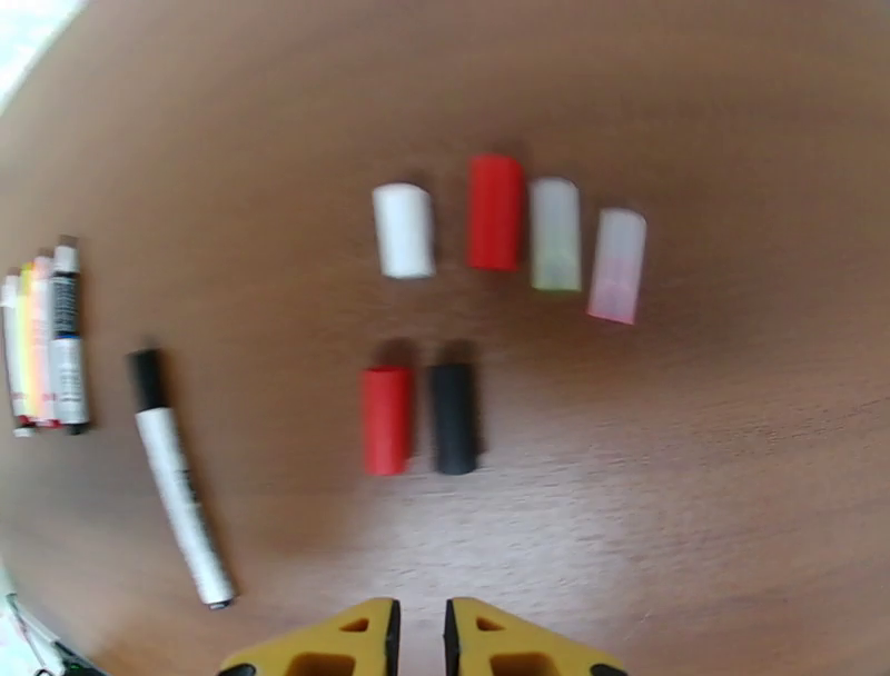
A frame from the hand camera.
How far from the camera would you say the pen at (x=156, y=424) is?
20.7 centimeters.
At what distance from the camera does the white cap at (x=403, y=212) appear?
15.6 centimeters.
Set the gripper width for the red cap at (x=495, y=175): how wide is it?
1.7 centimeters.
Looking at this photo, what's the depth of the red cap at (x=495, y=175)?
14.5 centimeters.
